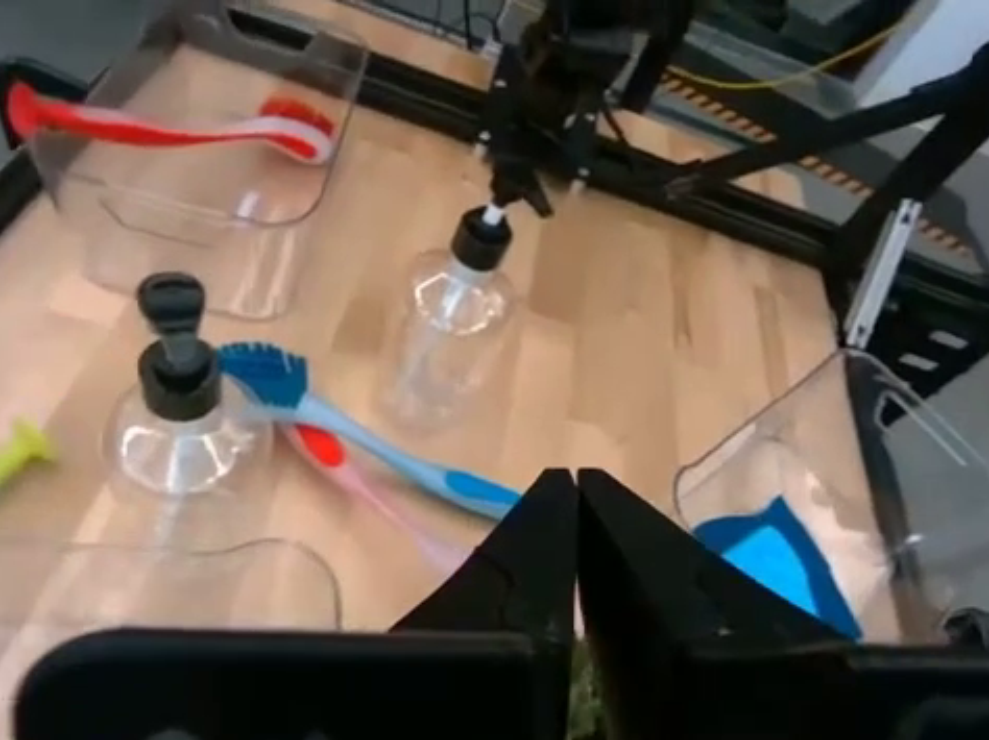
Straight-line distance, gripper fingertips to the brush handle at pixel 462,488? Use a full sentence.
The brush handle at pixel 462,488 is located 33.5 cm from the end effector's fingertips.
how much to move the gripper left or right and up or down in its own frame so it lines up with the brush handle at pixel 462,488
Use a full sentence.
The in-plane displacement from the gripper axis to the brush handle at pixel 462,488 amounts to 3.2 cm to the left and 15.9 cm down.
